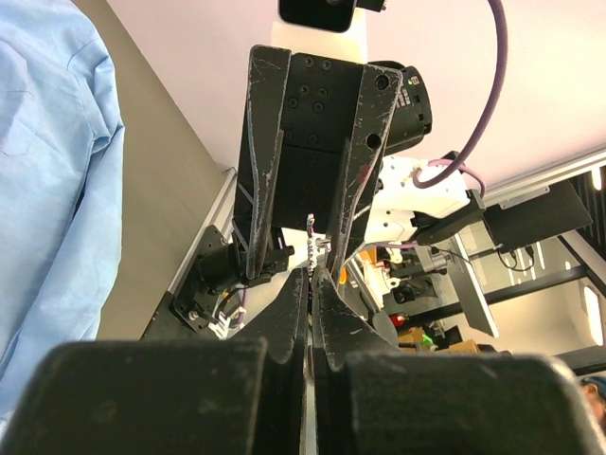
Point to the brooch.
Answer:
[313,248]

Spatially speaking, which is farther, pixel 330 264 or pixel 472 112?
pixel 472 112

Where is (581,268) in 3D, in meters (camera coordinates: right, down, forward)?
(2.682, 0.397, 3.579)

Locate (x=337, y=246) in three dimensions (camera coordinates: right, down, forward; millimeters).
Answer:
(14, 9, 169)

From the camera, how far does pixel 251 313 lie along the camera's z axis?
66.7cm

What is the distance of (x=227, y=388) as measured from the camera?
0.03 m

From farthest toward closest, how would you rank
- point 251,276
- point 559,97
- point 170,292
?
point 559,97
point 170,292
point 251,276

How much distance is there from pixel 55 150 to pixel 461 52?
640 mm

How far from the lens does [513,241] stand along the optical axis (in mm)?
942

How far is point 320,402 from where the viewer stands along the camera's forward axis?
5.4 cm

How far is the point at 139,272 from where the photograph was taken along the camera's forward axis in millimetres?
460

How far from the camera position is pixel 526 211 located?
3.035ft

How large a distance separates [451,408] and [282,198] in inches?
7.96

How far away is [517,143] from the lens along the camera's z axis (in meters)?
0.74

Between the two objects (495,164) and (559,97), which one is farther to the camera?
(495,164)

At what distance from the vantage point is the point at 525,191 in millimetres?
803

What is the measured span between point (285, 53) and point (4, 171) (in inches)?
11.89
